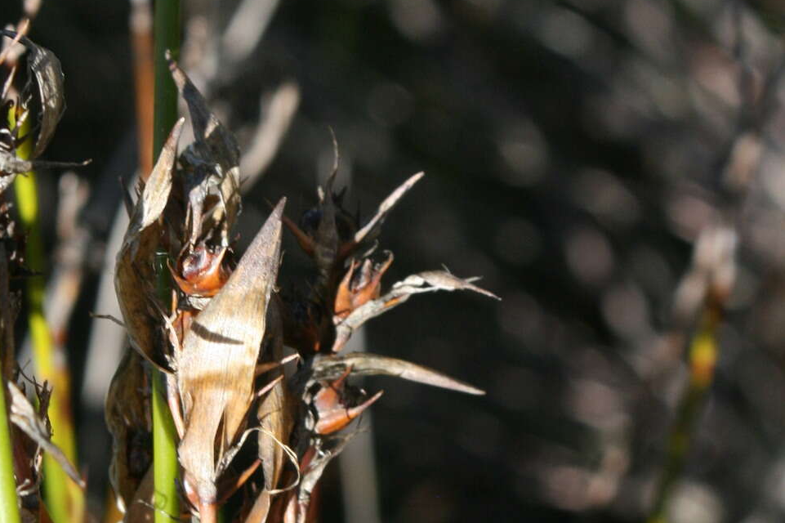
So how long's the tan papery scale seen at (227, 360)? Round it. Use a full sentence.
Based on the photo, the length of the tan papery scale seen at (227, 360) is estimated at 3 centimeters.
